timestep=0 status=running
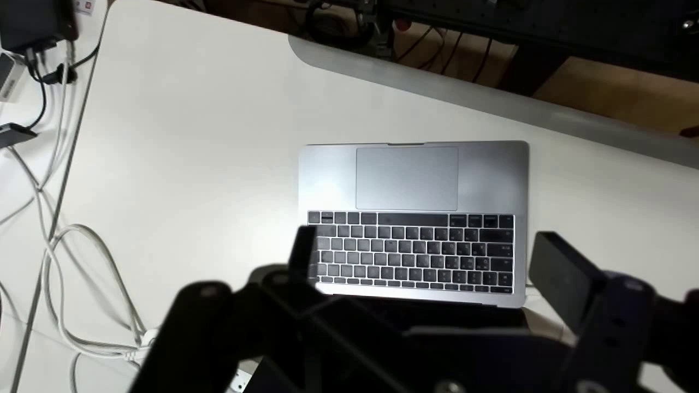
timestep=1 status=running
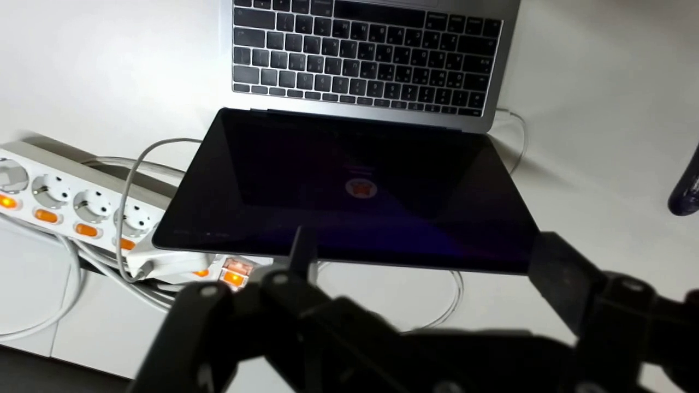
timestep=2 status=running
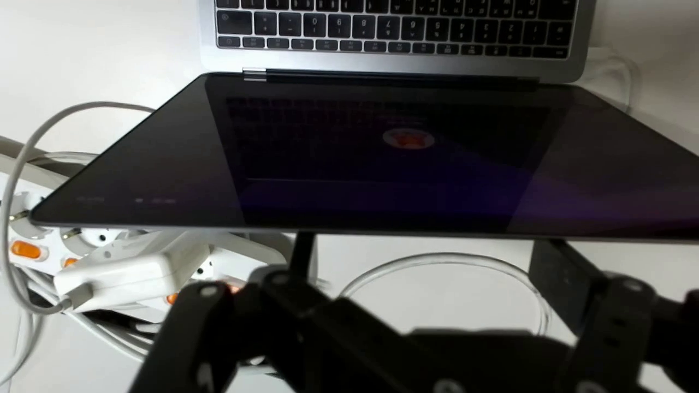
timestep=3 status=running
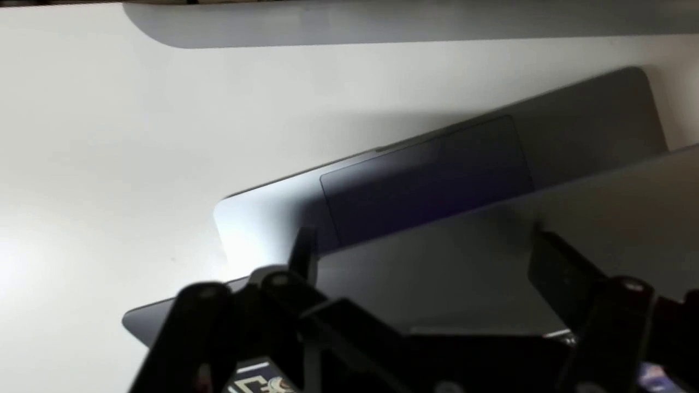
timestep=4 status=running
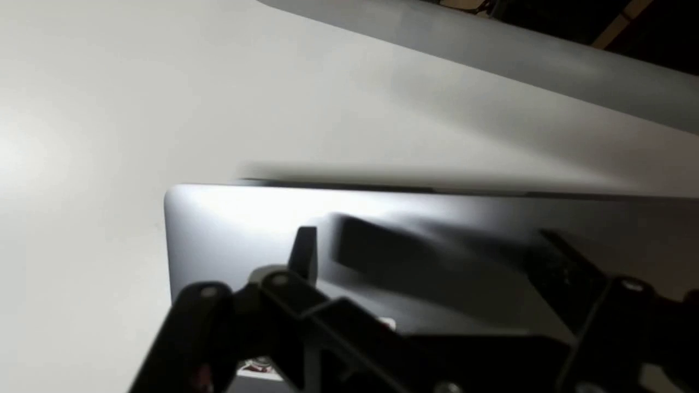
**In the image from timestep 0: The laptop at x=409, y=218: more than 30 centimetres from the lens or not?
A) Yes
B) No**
A

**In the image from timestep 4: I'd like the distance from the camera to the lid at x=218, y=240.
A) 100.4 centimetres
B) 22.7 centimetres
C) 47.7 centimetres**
B

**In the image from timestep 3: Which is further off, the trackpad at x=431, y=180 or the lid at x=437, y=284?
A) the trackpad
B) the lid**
A

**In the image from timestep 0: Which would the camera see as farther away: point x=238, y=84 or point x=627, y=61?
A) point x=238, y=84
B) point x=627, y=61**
A

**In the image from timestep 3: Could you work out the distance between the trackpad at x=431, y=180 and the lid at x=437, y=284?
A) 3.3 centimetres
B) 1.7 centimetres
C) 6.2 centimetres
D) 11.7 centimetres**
D

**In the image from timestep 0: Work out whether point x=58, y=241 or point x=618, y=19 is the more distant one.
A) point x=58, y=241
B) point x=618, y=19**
A

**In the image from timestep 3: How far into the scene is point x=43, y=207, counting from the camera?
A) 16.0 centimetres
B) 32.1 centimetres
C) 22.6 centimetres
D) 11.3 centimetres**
B

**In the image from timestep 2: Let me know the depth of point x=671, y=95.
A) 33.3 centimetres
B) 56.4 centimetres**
A

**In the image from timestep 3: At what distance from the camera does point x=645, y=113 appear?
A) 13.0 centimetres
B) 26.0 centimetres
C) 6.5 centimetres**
B

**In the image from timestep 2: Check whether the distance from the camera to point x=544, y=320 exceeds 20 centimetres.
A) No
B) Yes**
B

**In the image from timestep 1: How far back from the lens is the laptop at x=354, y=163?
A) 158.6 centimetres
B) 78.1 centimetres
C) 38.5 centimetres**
C

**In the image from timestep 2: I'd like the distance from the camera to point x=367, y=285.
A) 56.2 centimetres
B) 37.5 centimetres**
B

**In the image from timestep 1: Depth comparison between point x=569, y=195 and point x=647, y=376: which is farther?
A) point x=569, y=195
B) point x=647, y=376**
B

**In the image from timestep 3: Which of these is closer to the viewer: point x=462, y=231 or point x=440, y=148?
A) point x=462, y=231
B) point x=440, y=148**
A

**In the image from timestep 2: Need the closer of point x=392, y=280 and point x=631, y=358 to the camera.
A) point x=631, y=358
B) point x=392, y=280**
A

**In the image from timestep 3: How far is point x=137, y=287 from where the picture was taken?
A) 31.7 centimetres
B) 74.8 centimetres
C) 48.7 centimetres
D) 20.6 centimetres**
A

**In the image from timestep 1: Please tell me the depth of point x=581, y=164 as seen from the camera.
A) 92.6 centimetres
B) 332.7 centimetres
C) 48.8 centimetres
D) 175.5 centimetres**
C

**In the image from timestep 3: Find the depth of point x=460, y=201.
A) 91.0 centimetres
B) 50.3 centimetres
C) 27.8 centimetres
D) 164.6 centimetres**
C

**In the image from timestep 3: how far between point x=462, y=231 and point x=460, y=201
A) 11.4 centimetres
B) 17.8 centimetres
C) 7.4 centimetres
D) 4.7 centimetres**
A

